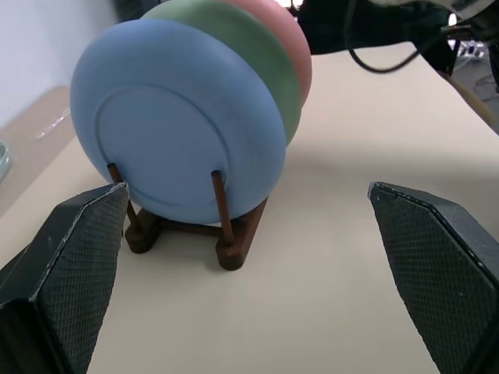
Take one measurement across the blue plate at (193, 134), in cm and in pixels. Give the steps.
Real size ≈ 17.5 cm
Edge pixels: (86, 48), (268, 194)
Size in pixels = sqrt((268 - 86)^2 + (194 - 48)^2) = 233 px
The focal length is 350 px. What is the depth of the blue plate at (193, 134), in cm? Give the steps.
Depth = focal length * real size / size in pixels = 350 * 17.5 / 233 = 26.3 cm
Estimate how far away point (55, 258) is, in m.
0.062
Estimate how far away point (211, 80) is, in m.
0.221
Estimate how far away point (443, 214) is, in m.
0.072
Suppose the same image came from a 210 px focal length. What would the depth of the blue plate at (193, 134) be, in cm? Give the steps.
Depth = focal length * real size / size in pixels = 210 * 17.5 / 233 = 15.8 cm
